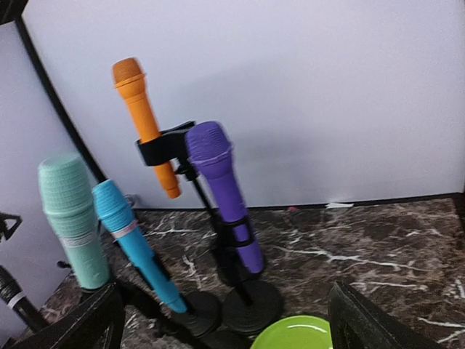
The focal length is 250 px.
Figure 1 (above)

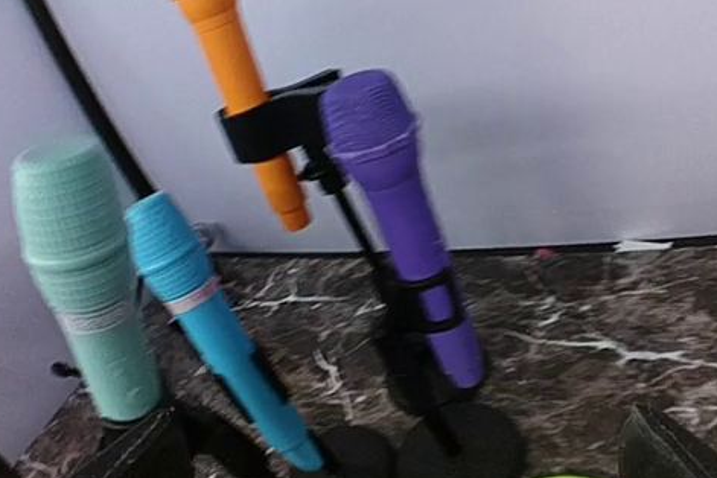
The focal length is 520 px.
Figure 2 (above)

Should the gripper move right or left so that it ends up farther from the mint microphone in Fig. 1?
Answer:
right
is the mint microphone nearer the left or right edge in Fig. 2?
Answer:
left
